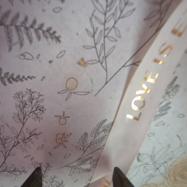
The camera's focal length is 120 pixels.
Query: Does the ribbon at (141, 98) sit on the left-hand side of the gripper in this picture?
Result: No
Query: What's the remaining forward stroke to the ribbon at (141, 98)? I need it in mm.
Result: 15
